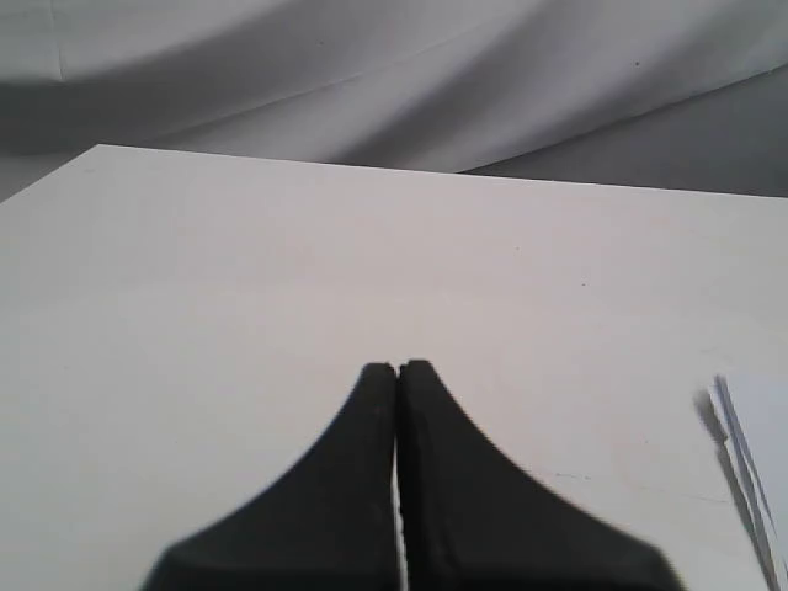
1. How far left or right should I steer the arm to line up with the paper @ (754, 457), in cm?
Right by 19.5cm.
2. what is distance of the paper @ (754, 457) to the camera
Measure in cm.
33.3cm.
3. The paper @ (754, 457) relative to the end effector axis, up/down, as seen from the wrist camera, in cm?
Down by 14.1cm.
